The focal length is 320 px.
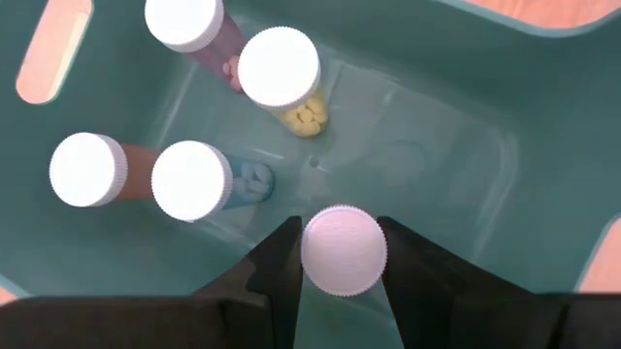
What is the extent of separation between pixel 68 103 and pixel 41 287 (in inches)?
2.87

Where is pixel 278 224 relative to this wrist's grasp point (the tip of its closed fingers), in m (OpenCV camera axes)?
(-0.028, 0.005, 0.052)

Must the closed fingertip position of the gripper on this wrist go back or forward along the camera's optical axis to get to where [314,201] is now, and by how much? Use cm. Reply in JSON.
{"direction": "forward", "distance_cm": 5.0}

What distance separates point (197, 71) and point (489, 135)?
15.3cm

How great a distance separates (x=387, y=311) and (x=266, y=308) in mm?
111

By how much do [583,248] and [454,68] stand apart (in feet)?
0.27

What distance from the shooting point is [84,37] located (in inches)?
4.88

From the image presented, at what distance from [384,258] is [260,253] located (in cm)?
3.7

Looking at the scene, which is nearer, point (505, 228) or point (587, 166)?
point (587, 166)

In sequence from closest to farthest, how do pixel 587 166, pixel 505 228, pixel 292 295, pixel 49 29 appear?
pixel 292 295 < pixel 587 166 < pixel 505 228 < pixel 49 29

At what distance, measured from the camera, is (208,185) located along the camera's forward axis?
0.10 m

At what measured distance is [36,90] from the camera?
7.37 inches

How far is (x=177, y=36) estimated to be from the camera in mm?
105

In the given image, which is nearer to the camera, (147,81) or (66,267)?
(66,267)

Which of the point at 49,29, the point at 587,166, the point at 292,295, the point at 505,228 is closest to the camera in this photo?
the point at 292,295

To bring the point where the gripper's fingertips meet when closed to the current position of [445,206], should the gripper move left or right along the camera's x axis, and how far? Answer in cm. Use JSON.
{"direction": "right", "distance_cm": 5.4}

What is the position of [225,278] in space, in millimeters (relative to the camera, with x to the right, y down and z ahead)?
(-18, 21, 65)

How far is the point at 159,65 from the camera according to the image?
0.16 meters

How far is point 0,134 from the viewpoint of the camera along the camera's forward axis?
0.11 m

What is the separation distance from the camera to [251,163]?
0.488 ft

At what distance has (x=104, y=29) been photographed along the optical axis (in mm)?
128

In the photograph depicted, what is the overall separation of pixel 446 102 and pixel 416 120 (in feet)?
0.05

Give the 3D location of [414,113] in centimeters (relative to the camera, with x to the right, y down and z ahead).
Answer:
(5.0, -3.1, 15.4)

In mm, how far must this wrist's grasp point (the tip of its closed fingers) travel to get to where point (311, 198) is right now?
52

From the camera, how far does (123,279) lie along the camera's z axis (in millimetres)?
115

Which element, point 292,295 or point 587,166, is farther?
point 587,166

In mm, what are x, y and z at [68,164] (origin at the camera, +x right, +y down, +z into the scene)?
(-86, -5, 109)
